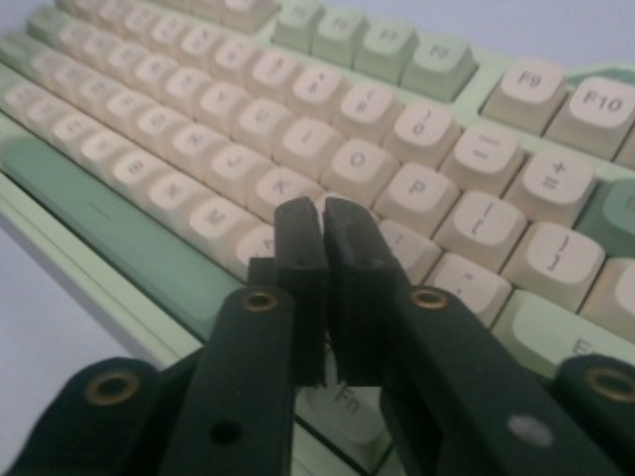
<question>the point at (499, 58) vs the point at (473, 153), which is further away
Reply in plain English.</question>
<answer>The farther one is the point at (499, 58).</answer>
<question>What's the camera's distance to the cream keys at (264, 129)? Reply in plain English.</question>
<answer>5.4 in from the camera.</answer>
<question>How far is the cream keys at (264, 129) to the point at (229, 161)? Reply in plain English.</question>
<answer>They're about 0.6 in apart.</answer>
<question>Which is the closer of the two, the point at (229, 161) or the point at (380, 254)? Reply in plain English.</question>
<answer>The point at (380, 254) is in front.</answer>
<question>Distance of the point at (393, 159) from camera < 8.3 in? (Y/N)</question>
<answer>Y</answer>
